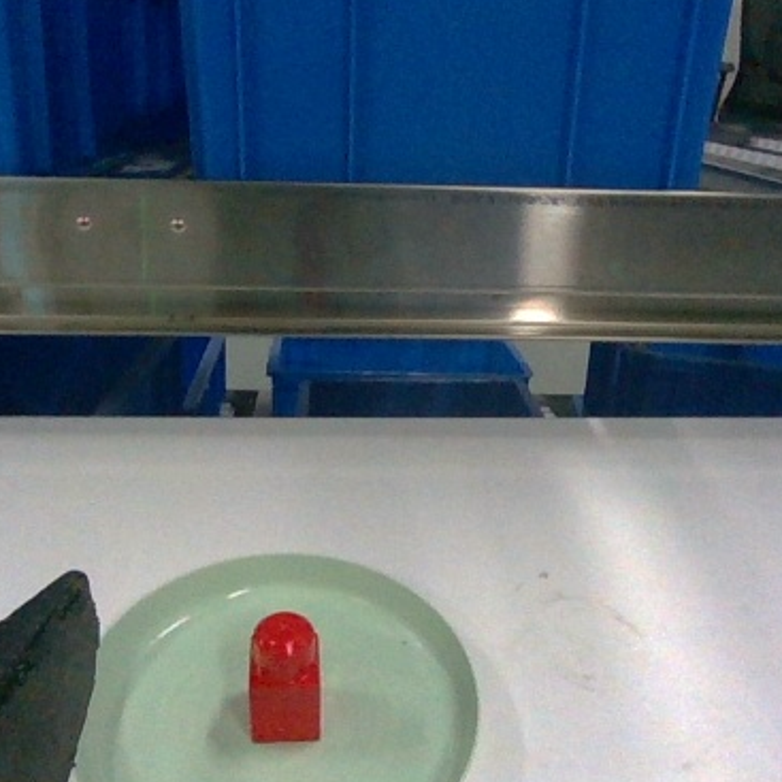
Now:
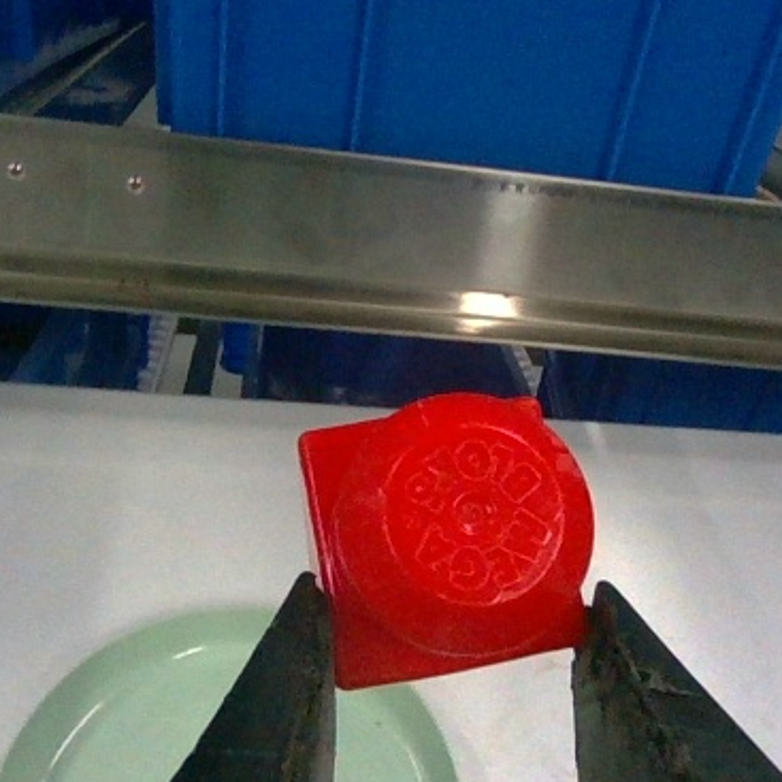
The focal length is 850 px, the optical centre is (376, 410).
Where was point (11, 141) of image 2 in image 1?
[79, 198]
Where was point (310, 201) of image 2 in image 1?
[320, 226]
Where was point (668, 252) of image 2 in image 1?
[627, 244]
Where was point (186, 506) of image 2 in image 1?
[234, 495]
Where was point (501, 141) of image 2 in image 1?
[473, 164]
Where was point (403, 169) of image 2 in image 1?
[393, 192]
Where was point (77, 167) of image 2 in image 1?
[133, 215]
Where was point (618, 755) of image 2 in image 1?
on the gripper
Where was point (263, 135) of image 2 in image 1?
[278, 177]
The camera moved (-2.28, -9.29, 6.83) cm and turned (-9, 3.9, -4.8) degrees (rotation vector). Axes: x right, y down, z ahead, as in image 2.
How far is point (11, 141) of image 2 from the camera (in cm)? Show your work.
Same point in image 1: (79, 198)
Lens distortion: small
With the camera's turn undone = (79, 198) rotated by (9, -3.9, 4.8) degrees = (19, 12)
Disparity in y = 12 - 141 = -129 px
Pixels from centre = 12 - 410 = -398 px
Depth = (focal length · move down - pixels from centre · move ahead) / disparity = (850 · (-9.29) - (-398) · 6.83) / (-129) = (-7896.5 - (-2718.34)) / (-129) = -5178.16 / (-129) = 40.1 cm
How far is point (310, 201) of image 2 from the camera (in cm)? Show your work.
Same point in image 1: (320, 226)
Lens distortion: small
With the camera's turn undone = (320, 226) rotated by (9, -3.9, 4.8) degrees = (280, 72)
Disparity in y = 72 - 201 = -129 px
Pixels from centre = 72 - 410 = -338 px
Depth = (focal length · move down - pixels from centre · move ahead) / disparity = (850 · (-9.29) - (-338) · 6.83) / (-129) = (-7896.5 - (-2308.54)) / (-129) = -5587.96 / (-129) = 43.3 cm
